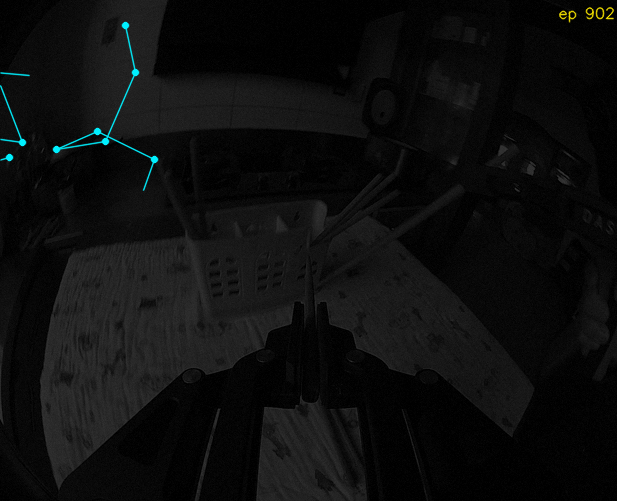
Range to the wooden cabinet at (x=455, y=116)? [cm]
89.6 cm
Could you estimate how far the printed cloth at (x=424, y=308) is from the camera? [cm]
40.8 cm
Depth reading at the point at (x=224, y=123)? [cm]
91.3 cm
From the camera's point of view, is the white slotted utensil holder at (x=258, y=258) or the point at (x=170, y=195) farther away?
The white slotted utensil holder at (x=258, y=258)
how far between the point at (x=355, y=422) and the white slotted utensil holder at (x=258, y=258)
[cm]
24.0 cm
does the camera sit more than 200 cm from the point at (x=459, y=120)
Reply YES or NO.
NO
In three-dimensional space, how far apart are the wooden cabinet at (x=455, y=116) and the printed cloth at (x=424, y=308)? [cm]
105.5 cm
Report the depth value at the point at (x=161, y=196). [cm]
60.1 cm
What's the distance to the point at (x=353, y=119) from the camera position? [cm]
118.5 cm
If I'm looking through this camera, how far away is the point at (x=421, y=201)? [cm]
102.0 cm
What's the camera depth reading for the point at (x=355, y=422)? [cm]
23.1 cm
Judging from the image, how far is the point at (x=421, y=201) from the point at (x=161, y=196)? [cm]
105.8 cm
